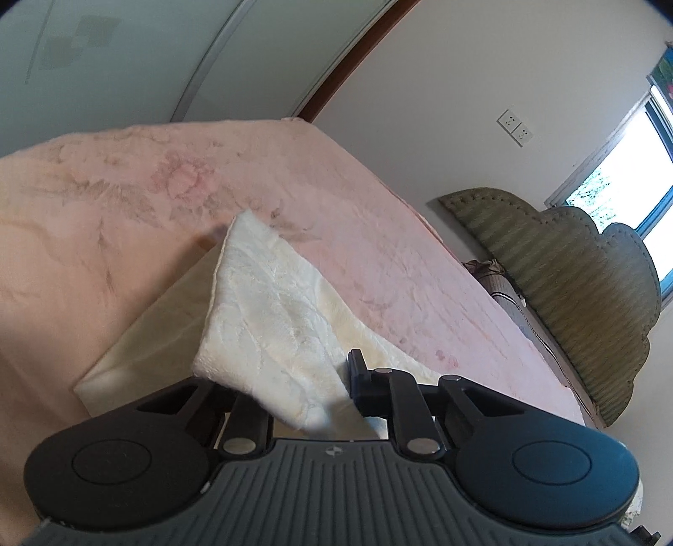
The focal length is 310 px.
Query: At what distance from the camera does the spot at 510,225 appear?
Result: 137.8 cm
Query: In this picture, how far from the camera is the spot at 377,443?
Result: 6.4 cm
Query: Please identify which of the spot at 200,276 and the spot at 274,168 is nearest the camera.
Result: the spot at 200,276
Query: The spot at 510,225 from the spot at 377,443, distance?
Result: 159.6 cm
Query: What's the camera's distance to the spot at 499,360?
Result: 49.7 cm
